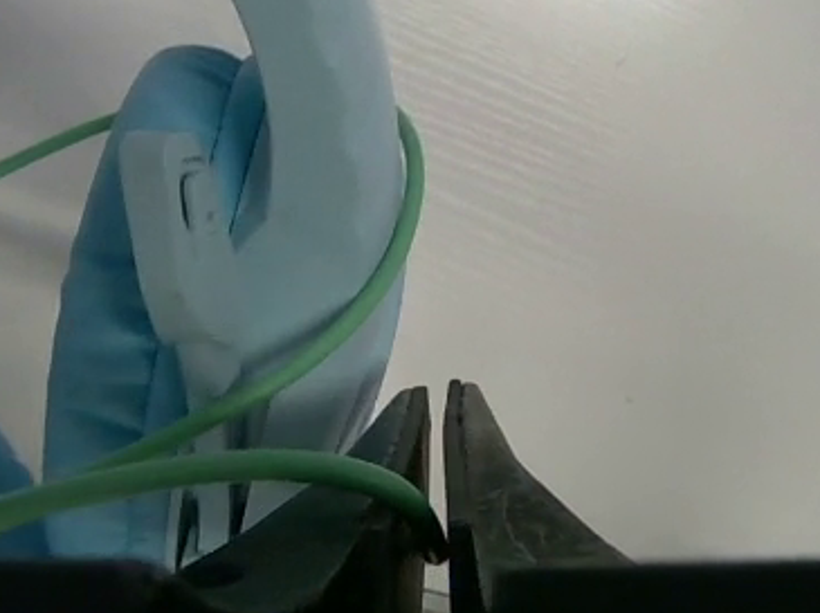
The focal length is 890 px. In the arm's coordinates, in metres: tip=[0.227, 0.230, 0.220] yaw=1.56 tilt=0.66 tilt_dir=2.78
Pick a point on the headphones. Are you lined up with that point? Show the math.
Headphones: pixel (252, 205)
Going straight down, the gripper lands at: (323, 213)
Offset right in the picture ≈ -0.028 m
Offset up in the picture ≈ 0.035 m
Picture right, in the arm's axes = (cos(yaw), sin(yaw)) = (cos(1.56), sin(1.56)) = (0.011, 1.000)
Picture up, in the arm's axes = (-sin(yaw), cos(yaw)) = (-1.000, 0.011)
Move = offset right × picture right + offset up × picture up = -0.028 × (0.011, 1.000) + 0.035 × (-1.000, 0.011) = (-0.035, -0.028) m
Target = tip + move = (0.227, 0.230) + (-0.035, -0.028) = (0.192, 0.202) m
Length of the move = √((-0.035)² + (-0.028)²) = 0.045 m
Lined up (within 0.02 m)? 0.045 ≥ 0.02, so no
